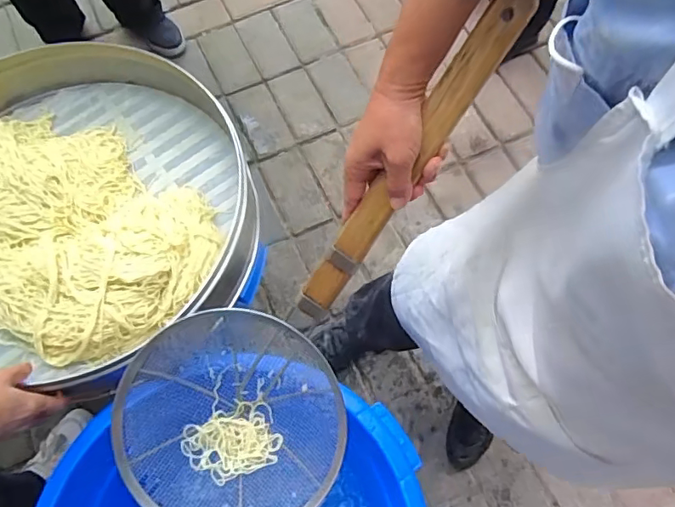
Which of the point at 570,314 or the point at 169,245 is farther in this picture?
the point at 169,245

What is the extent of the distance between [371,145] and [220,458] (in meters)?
0.43

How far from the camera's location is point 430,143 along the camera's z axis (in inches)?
19.61

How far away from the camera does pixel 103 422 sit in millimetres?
732

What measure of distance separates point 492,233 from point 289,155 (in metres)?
1.05

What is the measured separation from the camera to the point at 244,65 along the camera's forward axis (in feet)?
5.38

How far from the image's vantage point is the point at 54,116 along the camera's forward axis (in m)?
0.91

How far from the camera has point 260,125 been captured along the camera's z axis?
156.3cm

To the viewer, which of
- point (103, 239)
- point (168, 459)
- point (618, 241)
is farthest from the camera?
point (103, 239)

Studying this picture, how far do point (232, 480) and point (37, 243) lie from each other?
44.8 cm

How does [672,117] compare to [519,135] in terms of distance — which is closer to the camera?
[672,117]

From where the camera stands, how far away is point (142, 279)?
735 mm

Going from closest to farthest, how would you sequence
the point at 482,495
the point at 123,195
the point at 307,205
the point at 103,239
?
the point at 103,239
the point at 123,195
the point at 482,495
the point at 307,205

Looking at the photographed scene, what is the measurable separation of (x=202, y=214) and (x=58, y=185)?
220 millimetres

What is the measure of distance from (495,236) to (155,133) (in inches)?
24.38

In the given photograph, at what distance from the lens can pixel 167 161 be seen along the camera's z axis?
88.7cm

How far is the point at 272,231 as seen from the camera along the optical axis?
56.48 inches

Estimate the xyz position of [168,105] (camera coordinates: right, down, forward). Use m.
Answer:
(-0.291, -0.252, 0.925)

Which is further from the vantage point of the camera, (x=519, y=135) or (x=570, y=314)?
(x=519, y=135)

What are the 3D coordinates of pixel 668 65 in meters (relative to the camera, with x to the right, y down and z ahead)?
(0.132, -0.074, 0.217)

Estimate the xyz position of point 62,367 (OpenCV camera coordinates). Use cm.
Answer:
(-38.8, 16.2, 74.0)

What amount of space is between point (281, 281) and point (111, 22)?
103.0 centimetres

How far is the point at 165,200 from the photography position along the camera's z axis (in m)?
0.84
